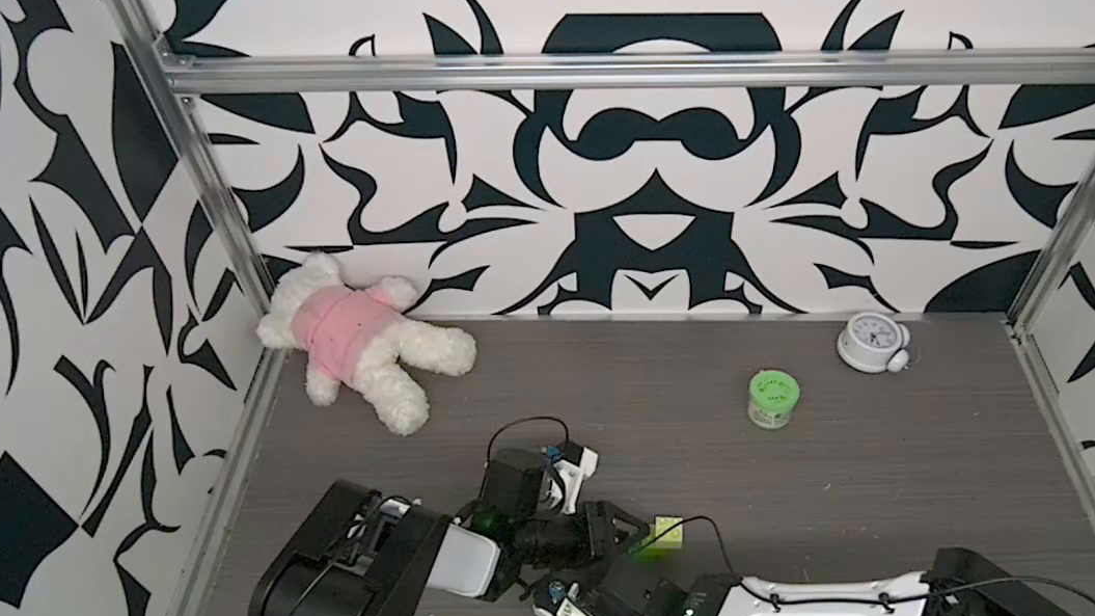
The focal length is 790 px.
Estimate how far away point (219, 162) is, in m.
1.055
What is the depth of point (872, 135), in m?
1.044
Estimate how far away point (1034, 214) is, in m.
1.138
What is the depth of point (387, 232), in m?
1.156
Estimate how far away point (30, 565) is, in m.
0.769
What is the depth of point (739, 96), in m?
0.985
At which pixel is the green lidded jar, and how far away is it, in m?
(773, 393), 1.080 m
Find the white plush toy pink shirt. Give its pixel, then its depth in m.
(348, 333), 1.080 m
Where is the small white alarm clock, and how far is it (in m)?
(875, 342), 1.156 m
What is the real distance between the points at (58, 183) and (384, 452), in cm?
47.3
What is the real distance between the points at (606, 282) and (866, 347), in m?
0.404
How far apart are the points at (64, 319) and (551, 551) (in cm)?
56.5
